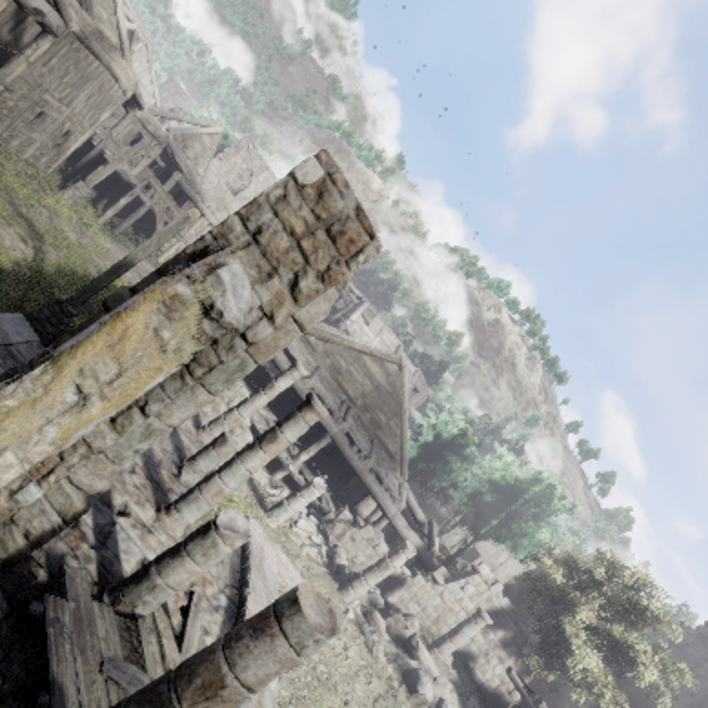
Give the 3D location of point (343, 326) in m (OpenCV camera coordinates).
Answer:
(-1.02, -2.10, 42.68)

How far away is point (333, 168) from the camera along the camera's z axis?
250 inches

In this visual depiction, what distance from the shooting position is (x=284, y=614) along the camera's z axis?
4.79 metres

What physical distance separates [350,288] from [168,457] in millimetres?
35067

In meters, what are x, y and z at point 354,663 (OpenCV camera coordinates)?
(-0.11, 8.50, 16.56)

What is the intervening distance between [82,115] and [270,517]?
18829 millimetres

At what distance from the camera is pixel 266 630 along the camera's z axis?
4.77 m

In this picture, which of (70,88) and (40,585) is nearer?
(40,585)

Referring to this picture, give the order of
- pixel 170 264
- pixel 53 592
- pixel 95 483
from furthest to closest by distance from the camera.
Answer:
pixel 53 592
pixel 95 483
pixel 170 264

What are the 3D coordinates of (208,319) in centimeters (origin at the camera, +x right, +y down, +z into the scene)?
(-144, -35, 554)

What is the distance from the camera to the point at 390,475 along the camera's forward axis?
2600 cm

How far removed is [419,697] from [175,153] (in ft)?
93.8

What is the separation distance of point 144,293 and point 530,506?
33350 millimetres

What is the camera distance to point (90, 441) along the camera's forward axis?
6357 mm

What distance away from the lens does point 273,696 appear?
1048 cm

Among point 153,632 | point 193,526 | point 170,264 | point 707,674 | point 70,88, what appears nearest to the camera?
point 170,264

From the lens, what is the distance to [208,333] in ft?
18.2

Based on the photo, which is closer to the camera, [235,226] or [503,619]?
[235,226]

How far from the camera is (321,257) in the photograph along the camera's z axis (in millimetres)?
6454

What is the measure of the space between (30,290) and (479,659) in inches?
813

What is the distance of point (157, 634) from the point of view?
806 centimetres

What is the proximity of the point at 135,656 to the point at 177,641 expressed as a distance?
106 cm

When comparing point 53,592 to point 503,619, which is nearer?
point 53,592
